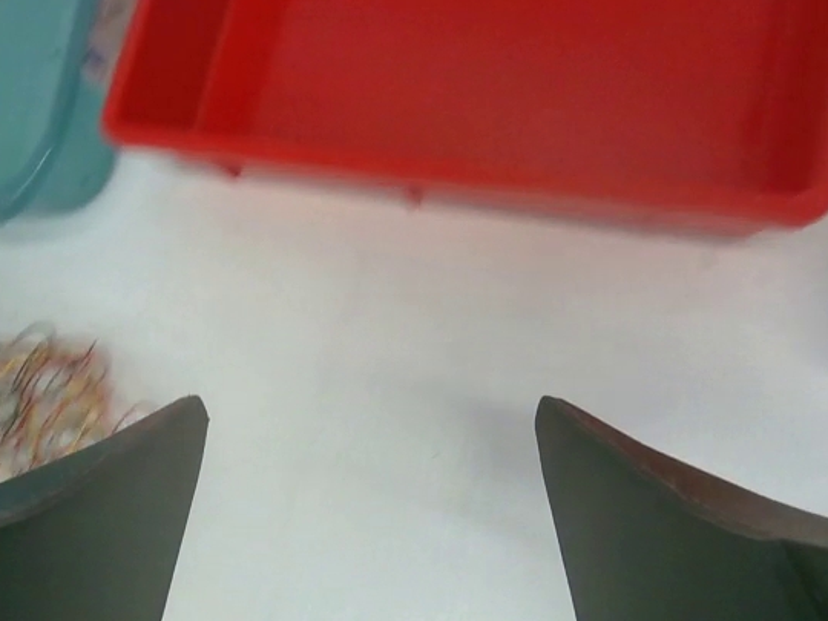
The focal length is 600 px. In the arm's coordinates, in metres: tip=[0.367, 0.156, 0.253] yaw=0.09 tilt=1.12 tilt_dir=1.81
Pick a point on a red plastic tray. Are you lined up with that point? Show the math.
Red plastic tray: at (670, 97)
Going straight down, the gripper lands at: (486, 451)
Error right in the image ≈ 0.128 m
Error up in the image ≈ 0.217 m
Image right, in the arm's axes = (cos(yaw), sin(yaw)) = (cos(0.09), sin(0.09)) = (0.996, 0.090)
Image up, in the arm's axes = (-sin(yaw), cos(yaw)) = (-0.090, 0.996)
Move = error right * image right + error up * image up = 0.128 * (0.996, 0.090) + 0.217 * (-0.090, 0.996) = (0.108, 0.228) m
New position = tip + move = (0.367, 0.156) + (0.108, 0.228) = (0.475, 0.384) m
Distance to move = sqrt(0.108^2 + 0.228^2) = 0.252 m
Lined up (within 0.02 m)? 0.252 >= 0.02, so no
